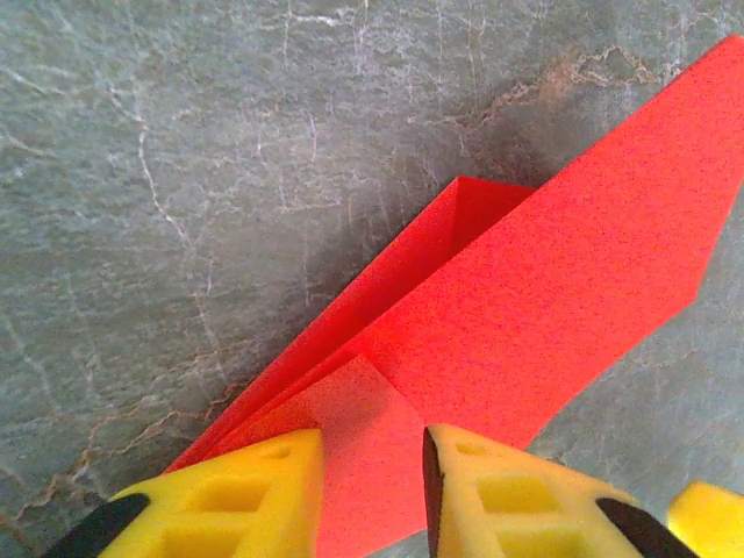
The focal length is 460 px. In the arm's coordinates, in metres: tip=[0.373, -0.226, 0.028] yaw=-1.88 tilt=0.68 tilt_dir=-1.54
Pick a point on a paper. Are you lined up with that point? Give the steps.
Paper: at (558, 280)
Spot straight below the gripper: (356, 437)
Gap right in the picture ≈ 0.059 m
Gap up in the picture ≈ 0.027 m
Picture right, in the arm's axes = (cos(yaw), sin(yaw)) = (cos(-1.88), sin(-1.88)) = (-0.304, -0.953)
Picture up, in the arm's axes = (-sin(yaw), cos(yaw)) = (0.953, -0.304)
Move = gap right * picture right + gap up * picture up = 0.059 * (-0.304, -0.953) + 0.027 * (0.953, -0.304) = (0.008, -0.064) m
Goal = tip + move = (0.373, -0.226) + (0.008, -0.064) = (0.381, -0.290) m
Length of the move = sqrt(0.008^2 + (-0.064)^2) = 0.064 m
Lined up (within 0.02 m)? 0.064 >= 0.02, so no
